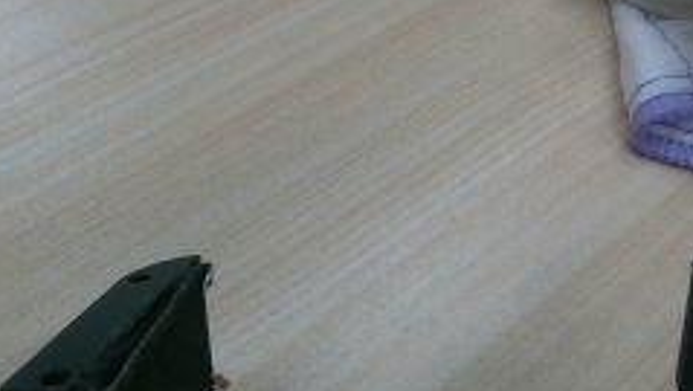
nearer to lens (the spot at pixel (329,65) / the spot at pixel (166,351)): The spot at pixel (166,351).
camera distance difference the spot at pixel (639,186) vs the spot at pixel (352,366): 2.7cm.
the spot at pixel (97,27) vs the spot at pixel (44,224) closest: The spot at pixel (44,224).
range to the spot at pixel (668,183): 14.3cm.
